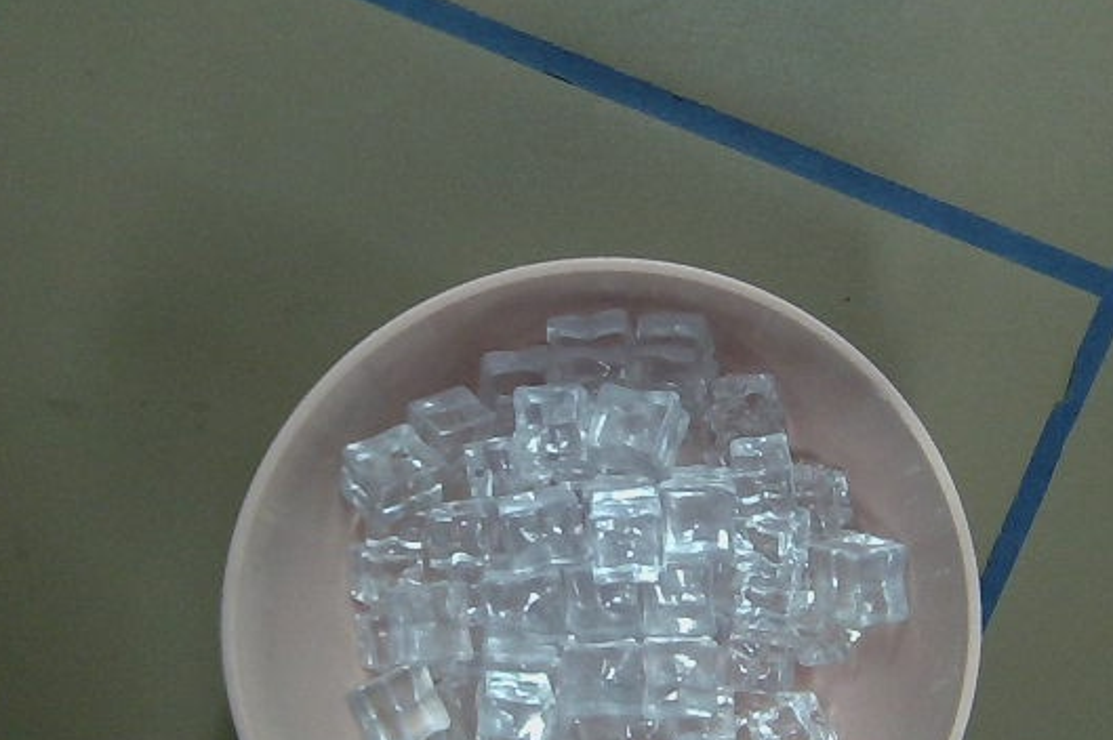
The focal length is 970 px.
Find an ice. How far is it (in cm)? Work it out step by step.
Position in the image: (400, 713)
Endpoints: (362, 727), (435, 694)
Size in pixels = sqrt((435 - 362)^2 + (727 - 694)^2) = 80 px
True size ≈ 2.5 cm
Depth = focal length * true size / size in pixels = 970 * 2.5 / 80 = 30.3 cm
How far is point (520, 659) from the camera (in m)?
0.30
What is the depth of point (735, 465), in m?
0.29
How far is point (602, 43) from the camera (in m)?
0.33
